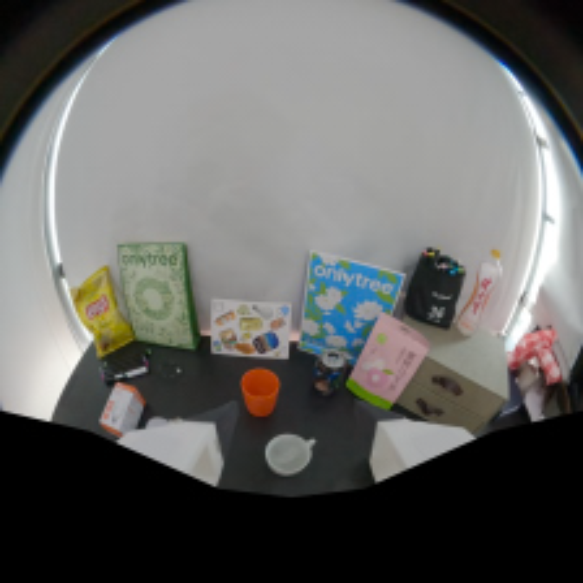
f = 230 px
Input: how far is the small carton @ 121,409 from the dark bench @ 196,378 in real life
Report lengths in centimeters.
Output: 22.0 cm.
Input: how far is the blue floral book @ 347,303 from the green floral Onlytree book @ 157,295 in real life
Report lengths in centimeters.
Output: 45.9 cm.
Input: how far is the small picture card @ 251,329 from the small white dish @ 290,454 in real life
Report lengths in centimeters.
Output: 32.6 cm.
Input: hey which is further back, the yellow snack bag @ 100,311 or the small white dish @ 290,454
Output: The yellow snack bag.
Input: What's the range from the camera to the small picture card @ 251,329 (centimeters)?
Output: 57.6 cm.
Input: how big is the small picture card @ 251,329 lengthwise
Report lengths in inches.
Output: 8.1 in.
